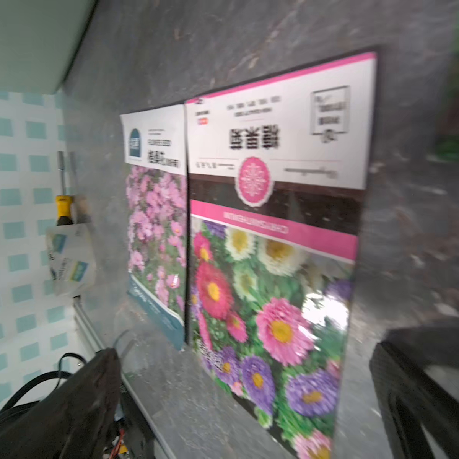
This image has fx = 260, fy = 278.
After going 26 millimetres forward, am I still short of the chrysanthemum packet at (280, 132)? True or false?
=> True
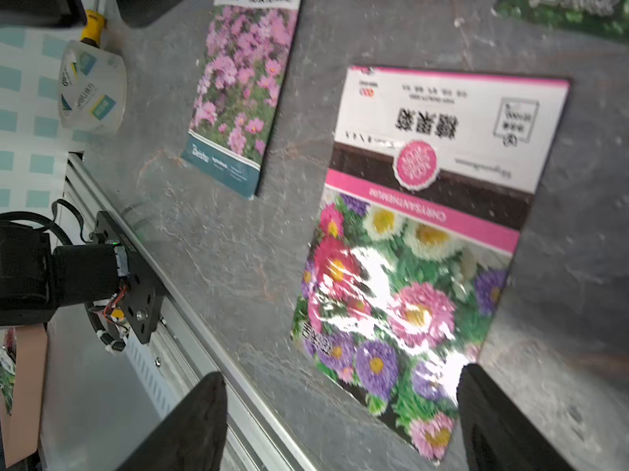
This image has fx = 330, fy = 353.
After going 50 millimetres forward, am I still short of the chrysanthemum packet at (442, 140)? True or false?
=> True
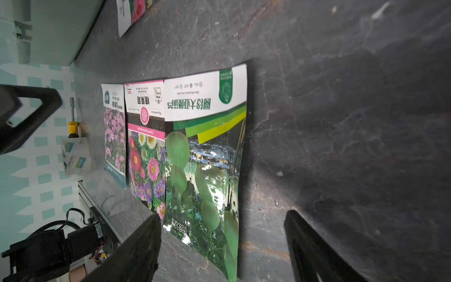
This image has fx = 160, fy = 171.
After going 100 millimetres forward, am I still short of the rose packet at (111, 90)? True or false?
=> True
